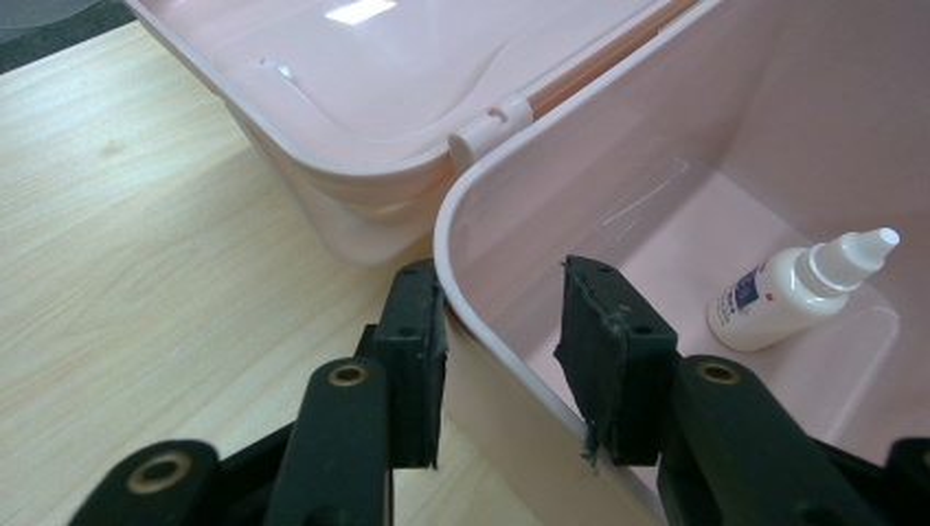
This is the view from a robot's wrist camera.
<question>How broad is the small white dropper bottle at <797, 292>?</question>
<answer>3.0cm wide.</answer>
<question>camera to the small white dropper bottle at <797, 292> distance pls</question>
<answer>It's roughly 18.1cm from the lens.</answer>
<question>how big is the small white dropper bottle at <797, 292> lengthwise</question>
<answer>Estimated 8.2cm.</answer>
